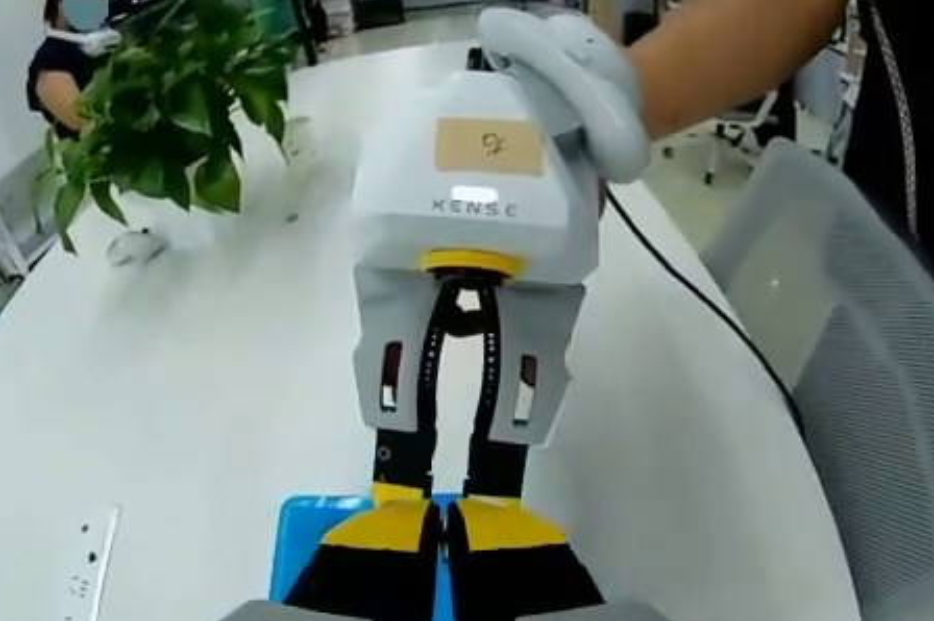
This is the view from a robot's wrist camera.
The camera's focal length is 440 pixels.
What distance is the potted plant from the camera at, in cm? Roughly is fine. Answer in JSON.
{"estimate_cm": 37}
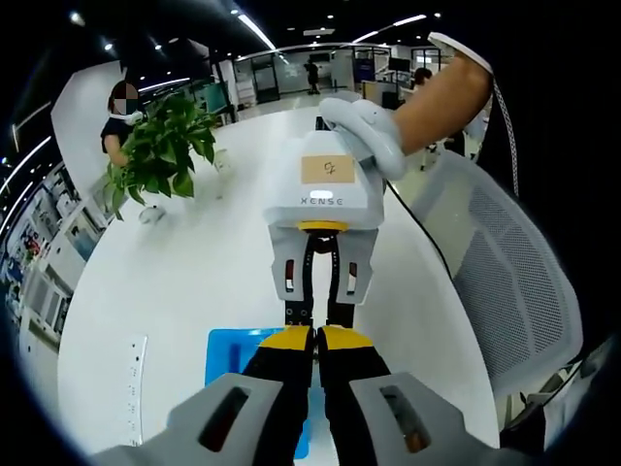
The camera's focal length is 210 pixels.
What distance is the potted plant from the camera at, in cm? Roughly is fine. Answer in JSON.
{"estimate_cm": 38}
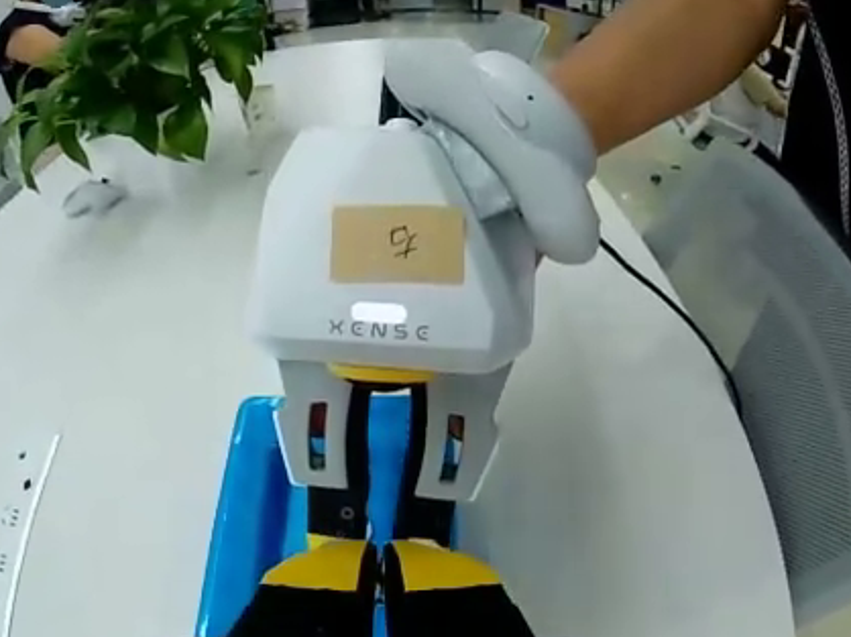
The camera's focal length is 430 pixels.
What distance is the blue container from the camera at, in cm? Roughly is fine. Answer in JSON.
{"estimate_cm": 24}
